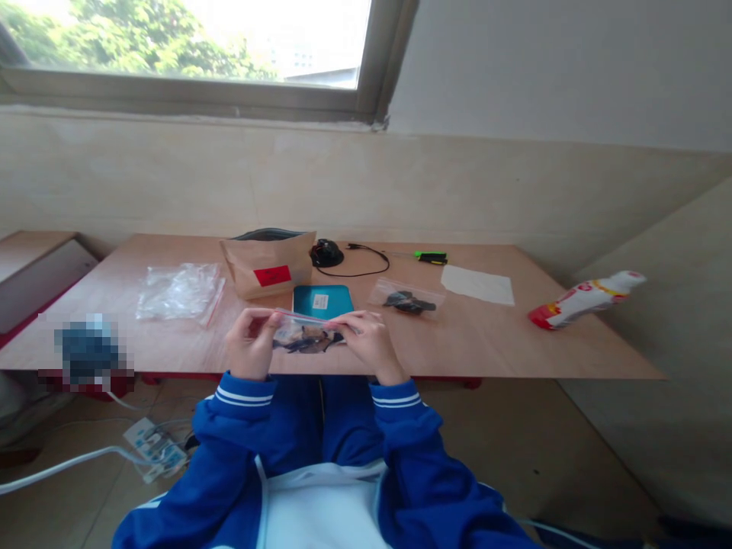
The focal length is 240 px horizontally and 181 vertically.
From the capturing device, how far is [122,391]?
739 millimetres

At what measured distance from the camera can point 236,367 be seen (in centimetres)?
25.5

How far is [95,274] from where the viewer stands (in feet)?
1.596

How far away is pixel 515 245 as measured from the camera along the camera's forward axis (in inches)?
34.88

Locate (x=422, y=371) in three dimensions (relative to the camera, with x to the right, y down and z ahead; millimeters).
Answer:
(99, 238, 475)

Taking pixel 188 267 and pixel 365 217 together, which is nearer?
pixel 188 267

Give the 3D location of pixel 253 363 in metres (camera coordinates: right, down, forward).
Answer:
(-0.129, 0.136, 0.258)

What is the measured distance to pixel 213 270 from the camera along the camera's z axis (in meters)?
0.559

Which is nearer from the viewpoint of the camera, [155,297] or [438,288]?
[155,297]

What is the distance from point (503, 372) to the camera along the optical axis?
0.510 m

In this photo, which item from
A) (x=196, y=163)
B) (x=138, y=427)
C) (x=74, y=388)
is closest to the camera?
(x=74, y=388)

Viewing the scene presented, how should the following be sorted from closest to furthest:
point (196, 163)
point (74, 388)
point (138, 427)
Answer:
point (74, 388) < point (196, 163) < point (138, 427)

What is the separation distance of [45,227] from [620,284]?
4.586 feet

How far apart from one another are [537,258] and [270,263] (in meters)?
0.903

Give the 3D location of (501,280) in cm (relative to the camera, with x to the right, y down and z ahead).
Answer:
(35.6, 2.1, 74.6)

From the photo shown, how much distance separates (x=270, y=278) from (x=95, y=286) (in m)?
0.440

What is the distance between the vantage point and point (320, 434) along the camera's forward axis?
45.9 cm

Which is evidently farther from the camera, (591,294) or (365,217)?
(365,217)

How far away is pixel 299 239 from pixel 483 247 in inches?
25.15

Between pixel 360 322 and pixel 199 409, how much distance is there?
22.5 cm

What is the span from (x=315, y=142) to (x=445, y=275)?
543 millimetres

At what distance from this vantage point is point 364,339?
0.334 meters

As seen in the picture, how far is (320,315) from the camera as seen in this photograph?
0.499 m
